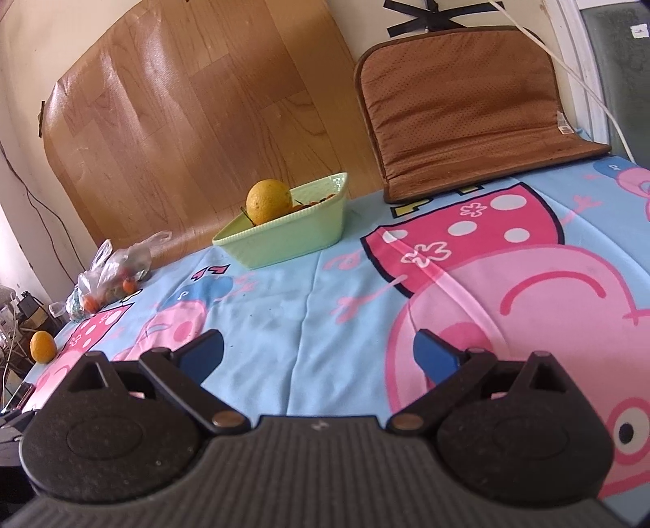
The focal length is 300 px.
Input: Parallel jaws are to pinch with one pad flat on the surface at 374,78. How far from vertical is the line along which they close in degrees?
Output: 86°
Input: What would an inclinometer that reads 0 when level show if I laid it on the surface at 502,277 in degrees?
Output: 0°
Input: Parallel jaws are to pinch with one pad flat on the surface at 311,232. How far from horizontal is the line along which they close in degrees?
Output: 13°
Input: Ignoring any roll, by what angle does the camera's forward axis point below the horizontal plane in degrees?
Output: 26°
